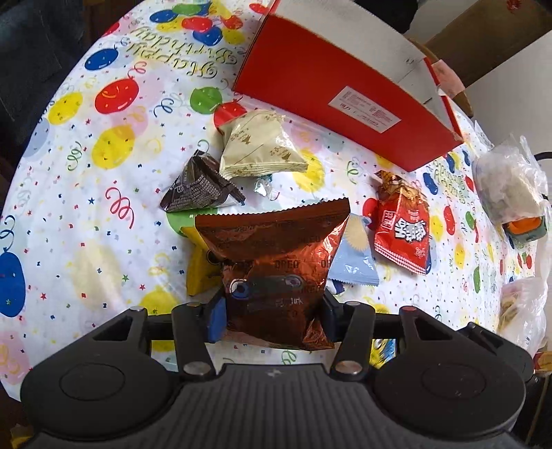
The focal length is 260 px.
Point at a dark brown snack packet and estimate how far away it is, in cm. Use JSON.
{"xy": [276, 256], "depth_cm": 12.5}
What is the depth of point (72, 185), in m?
0.166
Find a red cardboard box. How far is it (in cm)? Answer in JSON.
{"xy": [324, 61], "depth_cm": 19.9}
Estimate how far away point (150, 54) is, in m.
0.225
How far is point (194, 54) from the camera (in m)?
0.248
